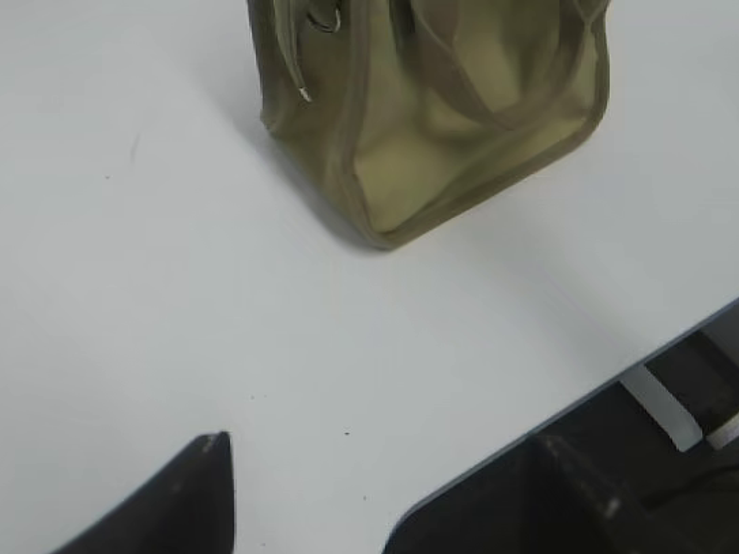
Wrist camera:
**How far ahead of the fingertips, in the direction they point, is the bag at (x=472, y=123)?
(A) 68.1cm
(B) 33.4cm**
B

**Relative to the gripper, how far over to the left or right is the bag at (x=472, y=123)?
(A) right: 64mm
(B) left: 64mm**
A

